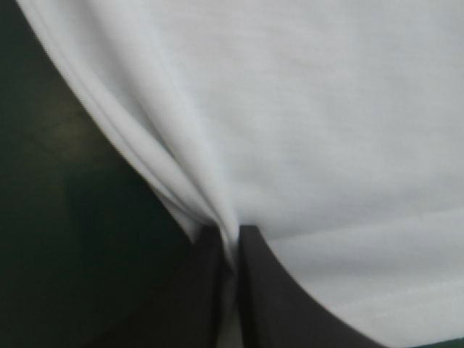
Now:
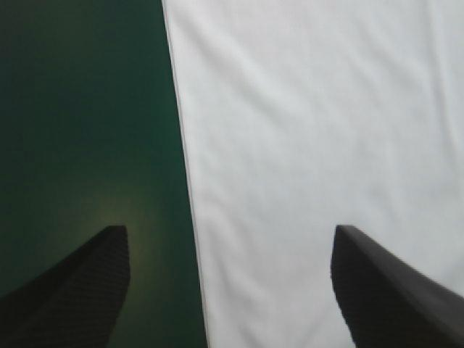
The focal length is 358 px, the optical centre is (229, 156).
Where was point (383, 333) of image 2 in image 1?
on the gripper
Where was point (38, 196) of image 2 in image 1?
out of view
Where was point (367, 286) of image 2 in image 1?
on the gripper
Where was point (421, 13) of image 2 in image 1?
out of view
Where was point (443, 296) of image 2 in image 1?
on the gripper
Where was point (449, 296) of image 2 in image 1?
on the gripper
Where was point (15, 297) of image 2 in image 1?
on the gripper
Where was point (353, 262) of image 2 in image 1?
on the gripper
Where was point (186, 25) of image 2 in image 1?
out of view
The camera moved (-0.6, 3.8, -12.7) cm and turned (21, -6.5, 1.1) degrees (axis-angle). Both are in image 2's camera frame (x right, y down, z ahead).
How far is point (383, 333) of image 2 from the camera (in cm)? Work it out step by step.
Match in image 1: it moves with the camera, so can't triangulate
Estimated depth: about 8.6 cm
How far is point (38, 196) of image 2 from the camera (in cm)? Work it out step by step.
Match in image 1: out of view, so can't triangulate
Estimated depth: about 23.7 cm
